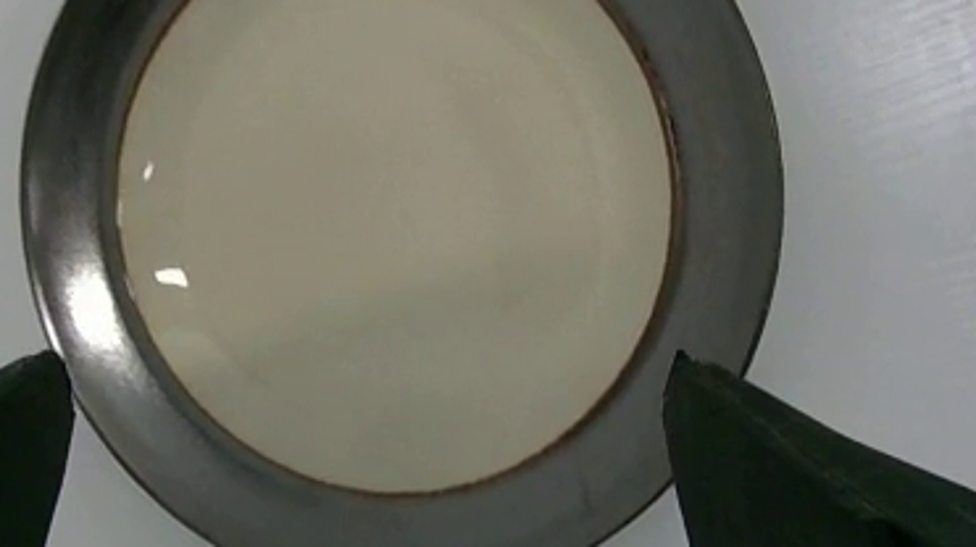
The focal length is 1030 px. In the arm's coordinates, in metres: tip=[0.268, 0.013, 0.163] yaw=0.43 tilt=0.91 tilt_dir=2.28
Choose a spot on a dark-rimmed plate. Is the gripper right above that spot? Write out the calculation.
Dark-rimmed plate: at (401, 188)
Going straight down, the gripper lands at: (565, 313)
Error right in the picture ≈ -0.048 m
Error up in the picture ≈ 0.037 m
Picture right, in the arm's axes = (cos(yaw), sin(yaw)) = (cos(0.43), sin(0.43)) = (0.909, 0.417)
Picture up, in the arm's axes = (-sin(yaw), cos(yaw)) = (-0.417, 0.909)
Move = error right · picture right + error up · picture up = -0.048 · (0.909, 0.417) + 0.037 · (-0.417, 0.909) = (-0.059, 0.014) m
Target = tip + move = (0.268, 0.013) + (-0.059, 0.014) = (0.209, 0.027) m
Distance to move = √((-0.059)² + 0.014²) = 0.061 m
Lined up (within 0.02 m)? 0.061 ≥ 0.02, so no
